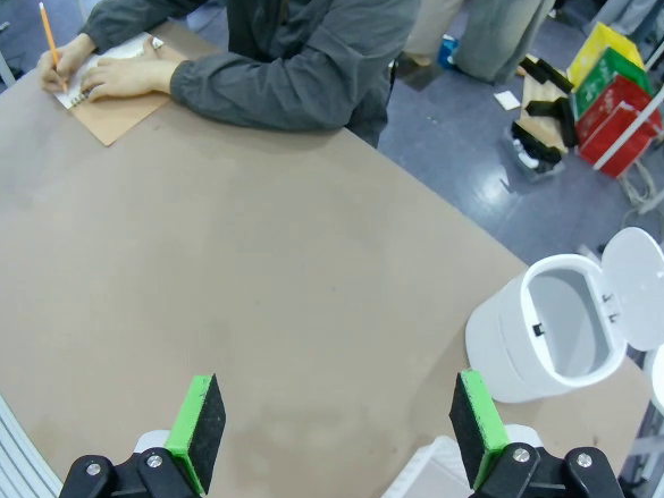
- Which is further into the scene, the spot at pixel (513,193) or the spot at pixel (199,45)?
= spot at pixel (513,193)
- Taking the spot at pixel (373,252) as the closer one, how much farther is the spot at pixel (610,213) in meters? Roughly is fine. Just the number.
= 1.2
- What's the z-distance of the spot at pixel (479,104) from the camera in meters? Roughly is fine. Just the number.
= 1.9
